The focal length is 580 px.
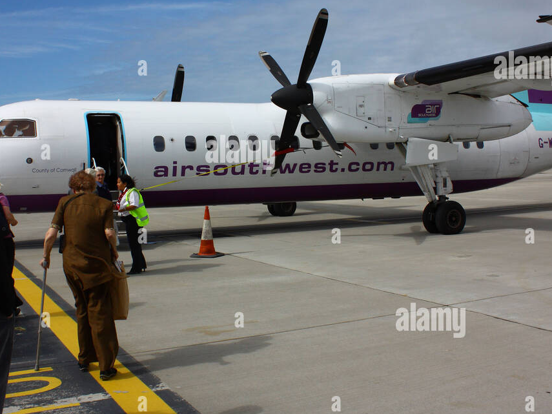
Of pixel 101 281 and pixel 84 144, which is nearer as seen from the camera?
pixel 101 281

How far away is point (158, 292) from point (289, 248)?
13.9 ft

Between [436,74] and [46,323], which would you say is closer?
[46,323]

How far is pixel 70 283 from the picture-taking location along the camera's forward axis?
5.33 metres

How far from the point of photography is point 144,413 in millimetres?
4430

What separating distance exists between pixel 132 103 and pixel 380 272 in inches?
300

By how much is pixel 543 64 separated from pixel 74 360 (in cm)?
1113

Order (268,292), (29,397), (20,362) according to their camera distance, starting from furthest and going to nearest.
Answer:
(268,292), (20,362), (29,397)

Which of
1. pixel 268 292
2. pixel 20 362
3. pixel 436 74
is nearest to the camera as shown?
pixel 20 362

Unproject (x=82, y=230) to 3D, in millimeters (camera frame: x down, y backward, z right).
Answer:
(209, -5095, -1731)

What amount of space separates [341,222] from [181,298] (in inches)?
373

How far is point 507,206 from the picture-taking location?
21020 mm

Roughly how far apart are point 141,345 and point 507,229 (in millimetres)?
11103

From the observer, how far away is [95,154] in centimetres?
1362

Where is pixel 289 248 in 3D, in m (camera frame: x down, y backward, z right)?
(0.86, -12.22, 0.28)

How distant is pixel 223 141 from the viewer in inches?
551

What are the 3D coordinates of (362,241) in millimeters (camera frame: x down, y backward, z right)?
(755, -13048, 1915)

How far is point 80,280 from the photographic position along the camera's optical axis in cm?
515

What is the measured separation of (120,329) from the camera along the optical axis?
6.65m

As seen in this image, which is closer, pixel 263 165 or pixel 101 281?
pixel 101 281

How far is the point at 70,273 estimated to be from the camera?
518 centimetres

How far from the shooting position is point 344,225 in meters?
16.2

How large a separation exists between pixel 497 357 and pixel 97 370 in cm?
375
